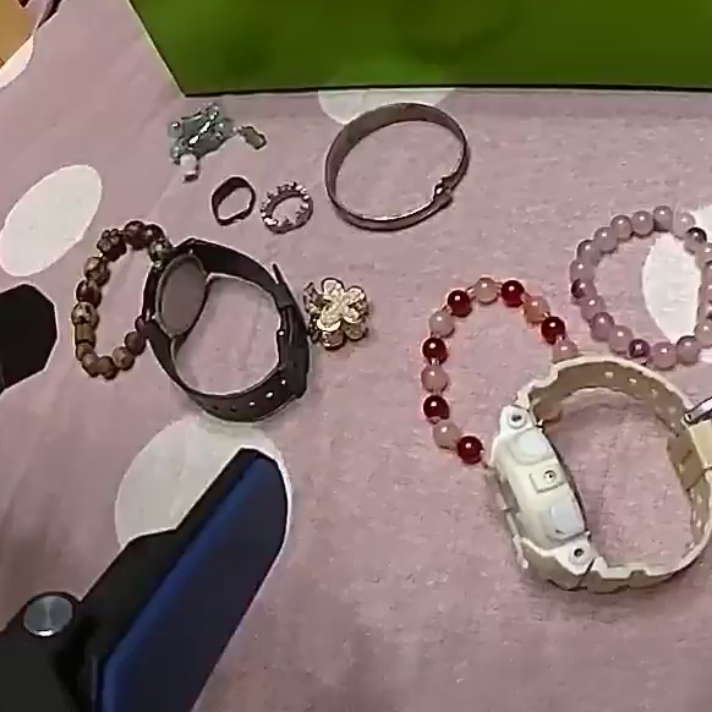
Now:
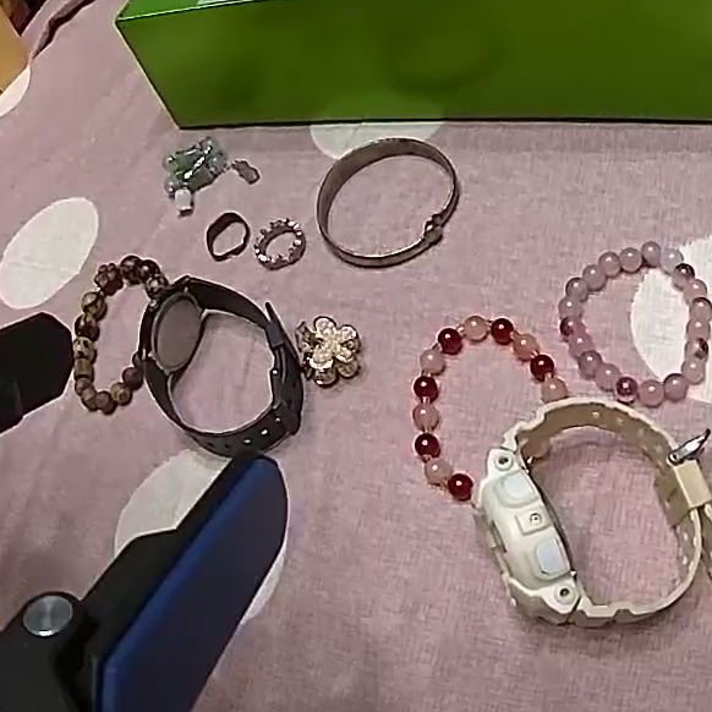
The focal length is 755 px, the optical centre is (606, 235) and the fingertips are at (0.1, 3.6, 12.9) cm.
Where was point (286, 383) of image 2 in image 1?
[293, 345]
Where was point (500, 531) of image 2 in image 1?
[513, 490]
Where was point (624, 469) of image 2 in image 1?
[637, 431]
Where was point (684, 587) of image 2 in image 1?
[699, 551]
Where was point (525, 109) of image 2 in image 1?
[537, 76]
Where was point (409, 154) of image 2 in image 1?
[419, 119]
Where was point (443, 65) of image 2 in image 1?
[455, 30]
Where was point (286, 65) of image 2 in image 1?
[296, 30]
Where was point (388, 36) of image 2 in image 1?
[400, 0]
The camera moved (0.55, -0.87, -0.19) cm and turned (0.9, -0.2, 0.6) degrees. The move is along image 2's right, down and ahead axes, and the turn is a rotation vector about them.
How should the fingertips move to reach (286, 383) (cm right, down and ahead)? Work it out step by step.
Same point in image 1: (293, 345)
Lens distortion: too large to triangulate
Depth by eye: about 23.6 cm
Right of the camera: about -10.8 cm
Down from the camera: about 5.0 cm
From the fingertips = (right, down, depth) - fingertips = (-10.8, 5.0, 23.6) - (0.1, 3.6, 12.9) = (-10.9, 1.4, 10.7) cm
Between the fingers? no
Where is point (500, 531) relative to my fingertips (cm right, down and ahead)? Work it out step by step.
Same point in image 1: (513, 490)
Lens distortion: too large to triangulate
Depth by eye: about 17.7 cm
Right of the camera: about -2.6 cm
Down from the camera: about 7.4 cm
From the fingertips = (right, down, depth) - fingertips = (-2.6, 7.4, 17.7) - (0.1, 3.6, 12.9) = (-2.7, 3.8, 4.8) cm
Between the fingers? no
